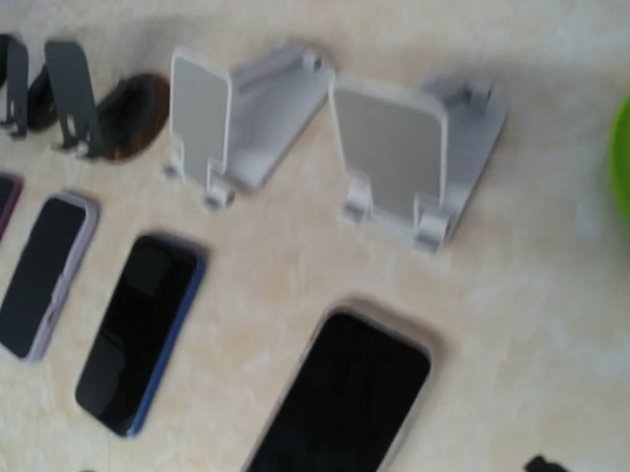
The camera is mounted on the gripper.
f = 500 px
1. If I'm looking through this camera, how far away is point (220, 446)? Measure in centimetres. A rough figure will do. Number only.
31
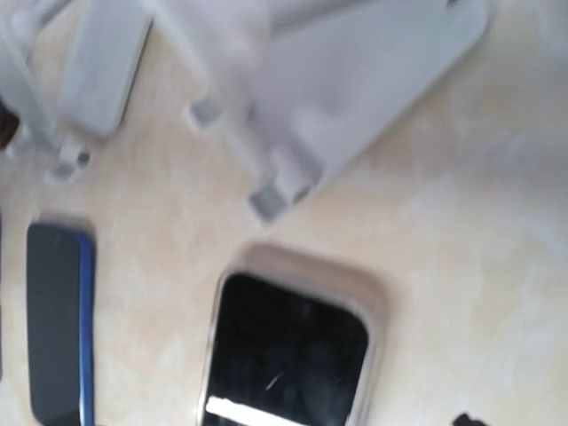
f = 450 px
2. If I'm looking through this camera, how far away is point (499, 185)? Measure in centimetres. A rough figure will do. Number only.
15
